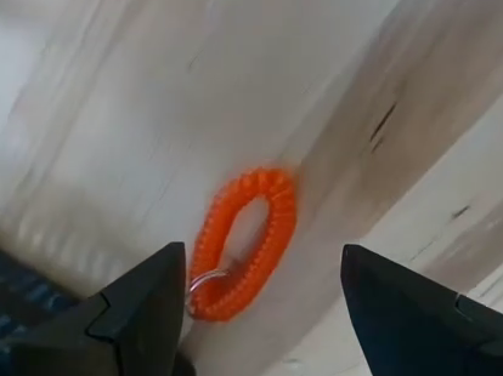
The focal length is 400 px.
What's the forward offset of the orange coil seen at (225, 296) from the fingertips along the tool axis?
about 2.9cm
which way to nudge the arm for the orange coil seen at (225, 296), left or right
left
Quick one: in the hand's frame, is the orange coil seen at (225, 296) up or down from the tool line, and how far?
3.0cm down
